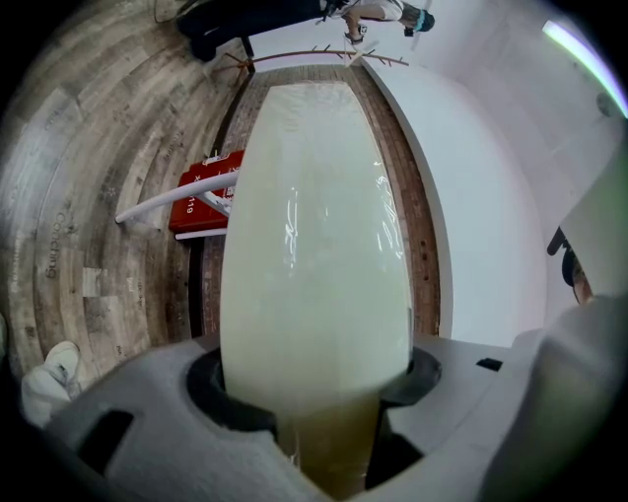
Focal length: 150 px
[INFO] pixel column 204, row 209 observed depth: 22.7 in
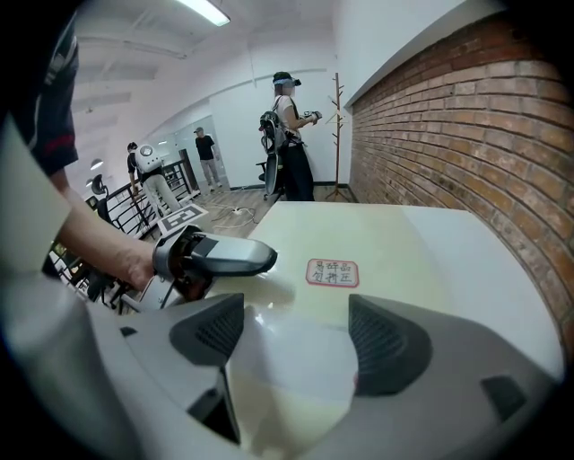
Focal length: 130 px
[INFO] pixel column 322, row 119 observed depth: 76.8 in
